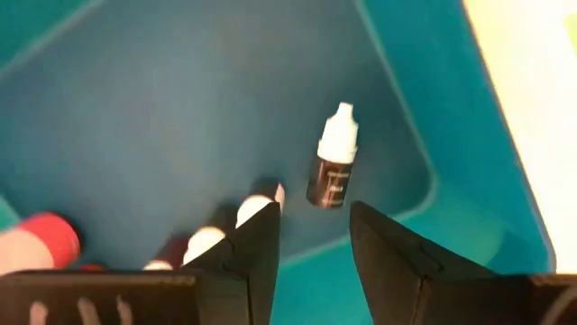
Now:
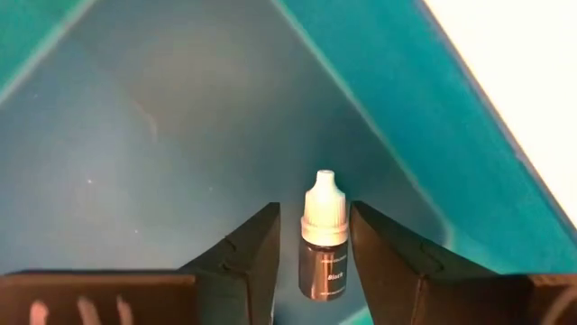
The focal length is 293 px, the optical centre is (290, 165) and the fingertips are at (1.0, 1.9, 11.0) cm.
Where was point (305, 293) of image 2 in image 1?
[310, 201]
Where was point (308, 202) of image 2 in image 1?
[326, 127]
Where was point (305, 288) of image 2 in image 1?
[311, 198]
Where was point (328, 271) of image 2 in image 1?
[332, 182]
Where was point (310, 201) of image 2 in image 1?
[328, 126]
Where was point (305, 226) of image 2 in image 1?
[321, 145]
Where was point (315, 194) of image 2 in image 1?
[333, 121]
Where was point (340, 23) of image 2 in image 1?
out of view
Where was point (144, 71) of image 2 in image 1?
out of view
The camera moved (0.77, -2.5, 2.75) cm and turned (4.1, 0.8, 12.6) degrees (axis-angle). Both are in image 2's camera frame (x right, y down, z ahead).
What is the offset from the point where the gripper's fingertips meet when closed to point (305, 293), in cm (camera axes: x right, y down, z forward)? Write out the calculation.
Same point in image 1: (310, 201)
Lens distortion: small
With the camera's turn undone = (310, 201) rotated by (-4.1, -0.8, -12.6) degrees = (316, 217)
Parallax in y = 217 − 293 = -76 px
Pixels from centre = 217 − 165 = 52 px
Depth = (focal length × move down − pixels from centre × move ahead) ÷ parallax = (293 × (-2.5) − 52 × 2.75) ÷ (-76) = (-732.5 − 143) ÷ (-76) = -875.5 ÷ (-76) = 11.5 cm
Right of the camera = (x − centre x) × depth ÷ focal length = (305 − 290) × 11.5 ÷ 293 = 0.6 cm
Down from the camera = (y − centre y) × depth ÷ focal length = (293 − 165) × 11.5 ÷ 293 = 5.0 cm
From the fingertips = (right, down, depth) − fingertips = (0.6, 5.0, 11.5) − (1.0, 1.9, 11.0) = (-0.4, 3.1, 0.5) cm
Between the fingers? no
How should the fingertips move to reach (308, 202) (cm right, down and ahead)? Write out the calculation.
Same point in image 1: (326, 127)
Lens distortion: small
With the camera's turn undone = (326, 127) rotated by (-4.1, -0.8, -12.6) degrees = (315, 142)
Parallax in y = 142 − 202 = -60 px
Pixels from centre = 142 − 165 = -23 px
Depth = (focal length × move down − pixels from centre × move ahead) ÷ parallax = (293 × (-2.5) − (-23) × 2.75) ÷ (-60) = (-732.5 − (-63.25)) ÷ (-60) = -669.25 ÷ (-60) = 11.2 cm
Right of the camera = (x − centre x) × depth ÷ focal length = (308 − 290) × 11.2 ÷ 293 = 0.7 cm
Down from the camera = (y − centre y) × depth ÷ focal length = (202 − 165) × 11.2 ÷ 293 = 1.4 cm
From the fingertips = (right, down, depth) − fingertips = (0.7, 1.4, 11.2) − (1.0, 1.9, 11.0) = (-0.3, -0.5, 0.2) cm
Between the fingers? yes
